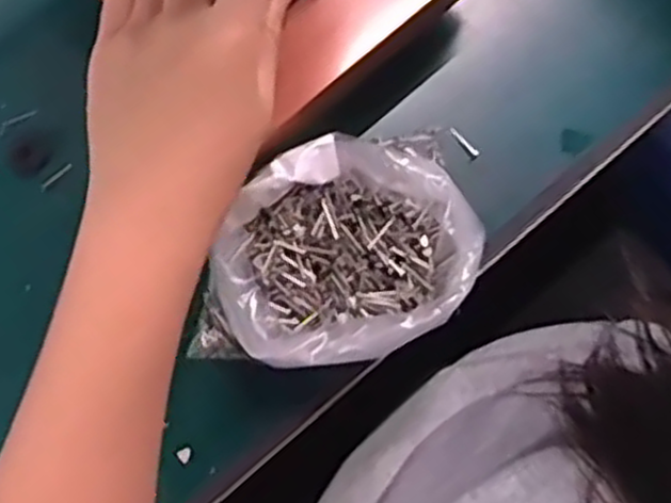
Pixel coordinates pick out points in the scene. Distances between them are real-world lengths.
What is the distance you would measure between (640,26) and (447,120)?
0.372 feet

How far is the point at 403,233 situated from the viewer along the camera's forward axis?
384mm

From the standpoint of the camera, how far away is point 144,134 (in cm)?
29.4

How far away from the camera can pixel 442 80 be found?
42.4 centimetres

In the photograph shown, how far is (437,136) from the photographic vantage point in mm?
419

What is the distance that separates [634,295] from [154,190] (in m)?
0.436

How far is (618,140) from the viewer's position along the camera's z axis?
16.31 inches

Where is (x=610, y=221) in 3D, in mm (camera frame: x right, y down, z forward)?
(205, -26, 631)

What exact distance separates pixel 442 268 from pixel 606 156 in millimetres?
107

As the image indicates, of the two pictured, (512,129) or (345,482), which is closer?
(512,129)

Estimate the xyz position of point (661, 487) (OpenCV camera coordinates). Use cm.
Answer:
(10.9, 7.7, 29.7)

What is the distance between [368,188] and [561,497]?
15.0 cm

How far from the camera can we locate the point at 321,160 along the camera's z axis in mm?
376

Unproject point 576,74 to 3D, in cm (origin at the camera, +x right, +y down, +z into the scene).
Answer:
(12.3, -9.2, 42.0)

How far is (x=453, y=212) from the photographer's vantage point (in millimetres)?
372

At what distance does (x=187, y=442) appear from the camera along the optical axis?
1.337ft

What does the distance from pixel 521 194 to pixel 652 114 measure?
76 millimetres

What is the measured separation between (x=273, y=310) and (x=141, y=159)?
0.108m

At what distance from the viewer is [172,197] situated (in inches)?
11.87
